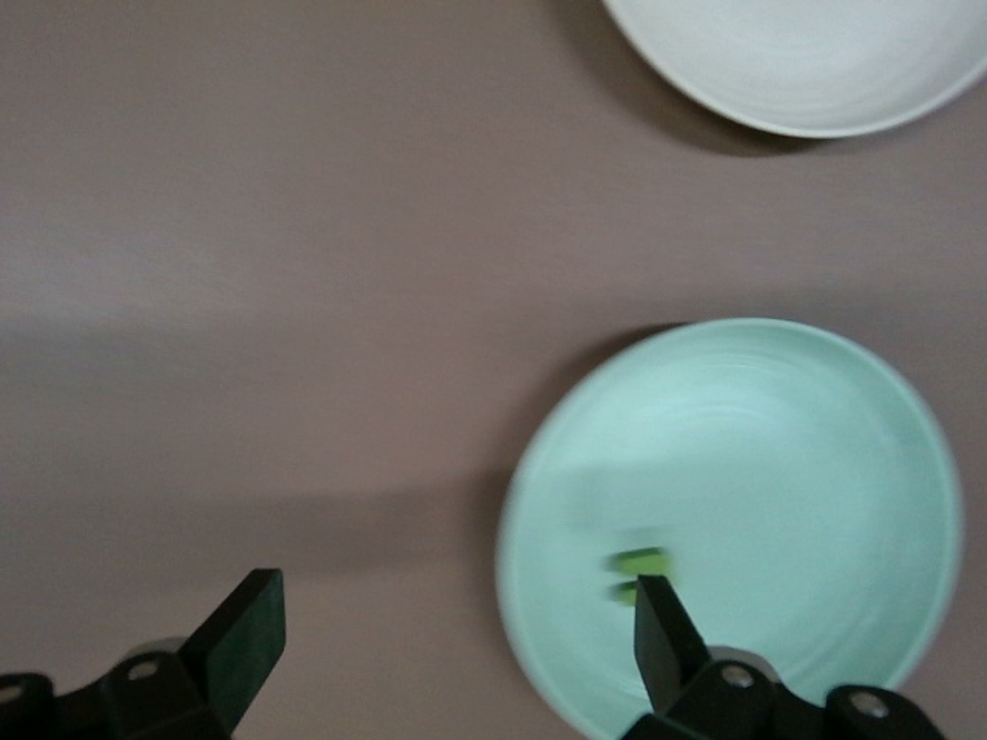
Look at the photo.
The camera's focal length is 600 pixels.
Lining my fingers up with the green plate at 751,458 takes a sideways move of 12.1cm to the right.
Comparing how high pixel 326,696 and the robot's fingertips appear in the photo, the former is lower.
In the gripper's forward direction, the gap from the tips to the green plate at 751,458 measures 9.8cm.
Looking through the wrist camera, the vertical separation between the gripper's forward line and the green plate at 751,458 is 1.8cm up.
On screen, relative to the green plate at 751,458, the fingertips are lower.
